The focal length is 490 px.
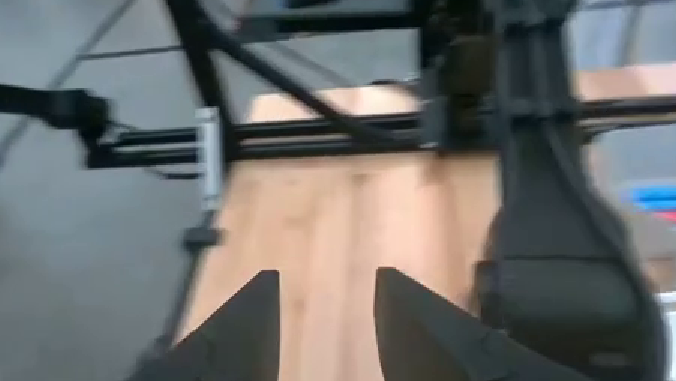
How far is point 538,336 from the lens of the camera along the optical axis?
247 millimetres

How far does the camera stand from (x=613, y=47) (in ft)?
7.824

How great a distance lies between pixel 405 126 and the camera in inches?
31.11

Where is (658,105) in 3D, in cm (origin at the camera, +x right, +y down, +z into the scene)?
(45.5, -12.0, 75.0)

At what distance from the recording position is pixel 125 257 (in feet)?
5.813

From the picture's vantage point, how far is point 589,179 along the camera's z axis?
272 mm

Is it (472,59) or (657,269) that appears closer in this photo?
(657,269)

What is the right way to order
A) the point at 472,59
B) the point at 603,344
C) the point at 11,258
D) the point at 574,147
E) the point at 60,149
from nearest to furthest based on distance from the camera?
the point at 603,344, the point at 574,147, the point at 472,59, the point at 11,258, the point at 60,149

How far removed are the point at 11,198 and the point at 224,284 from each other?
6.664ft

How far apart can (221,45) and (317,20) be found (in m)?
0.408

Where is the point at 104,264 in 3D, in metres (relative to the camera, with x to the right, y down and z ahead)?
(-0.896, 0.284, 1.758)

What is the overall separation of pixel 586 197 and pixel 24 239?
220.6 centimetres

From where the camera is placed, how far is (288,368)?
20.79 inches

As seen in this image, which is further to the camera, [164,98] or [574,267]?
[164,98]

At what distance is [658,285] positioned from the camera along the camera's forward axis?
1.824 ft

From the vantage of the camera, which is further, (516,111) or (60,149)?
(60,149)

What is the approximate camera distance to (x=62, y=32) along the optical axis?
11.111ft

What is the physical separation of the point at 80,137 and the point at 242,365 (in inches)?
33.16

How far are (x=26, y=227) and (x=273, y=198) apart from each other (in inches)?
69.74

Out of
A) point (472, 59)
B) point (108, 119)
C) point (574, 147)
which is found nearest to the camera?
point (574, 147)

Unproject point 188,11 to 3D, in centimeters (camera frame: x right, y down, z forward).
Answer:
(-19.6, -23.3, 61.9)

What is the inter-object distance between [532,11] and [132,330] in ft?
5.177

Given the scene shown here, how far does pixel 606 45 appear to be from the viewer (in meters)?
2.402
